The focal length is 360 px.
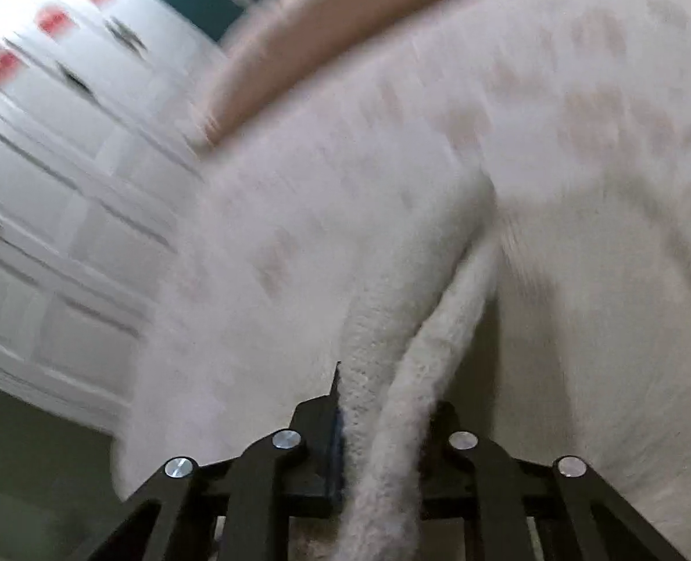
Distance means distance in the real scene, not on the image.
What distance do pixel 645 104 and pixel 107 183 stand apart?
5.114ft

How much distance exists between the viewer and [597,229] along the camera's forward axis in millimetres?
174

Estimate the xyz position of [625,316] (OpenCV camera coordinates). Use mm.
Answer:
(144, 19, 143)

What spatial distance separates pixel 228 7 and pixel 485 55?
6.082 ft

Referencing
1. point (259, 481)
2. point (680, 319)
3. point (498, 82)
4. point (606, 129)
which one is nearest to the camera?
point (259, 481)

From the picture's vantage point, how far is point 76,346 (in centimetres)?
95.8

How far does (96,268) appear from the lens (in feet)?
3.530

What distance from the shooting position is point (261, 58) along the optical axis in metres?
0.668

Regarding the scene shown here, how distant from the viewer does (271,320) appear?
14.33 inches

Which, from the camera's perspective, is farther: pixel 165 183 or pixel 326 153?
pixel 165 183

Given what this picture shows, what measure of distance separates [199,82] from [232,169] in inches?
50.96

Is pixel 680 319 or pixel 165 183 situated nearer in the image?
pixel 680 319

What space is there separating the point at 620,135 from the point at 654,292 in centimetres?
13.3

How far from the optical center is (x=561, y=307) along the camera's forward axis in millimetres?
173

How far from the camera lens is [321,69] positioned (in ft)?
2.192

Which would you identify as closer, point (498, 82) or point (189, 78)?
point (498, 82)

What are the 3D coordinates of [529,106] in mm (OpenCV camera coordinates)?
(161, -156, 259)

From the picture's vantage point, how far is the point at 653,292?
13.6 cm

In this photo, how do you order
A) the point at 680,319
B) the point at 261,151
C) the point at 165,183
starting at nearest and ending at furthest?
the point at 680,319 → the point at 261,151 → the point at 165,183

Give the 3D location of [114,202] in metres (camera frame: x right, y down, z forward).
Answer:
(-0.923, -0.302, 1.175)

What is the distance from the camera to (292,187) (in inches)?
18.72

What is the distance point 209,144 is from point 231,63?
0.230 m

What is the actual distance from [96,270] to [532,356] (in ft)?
4.471
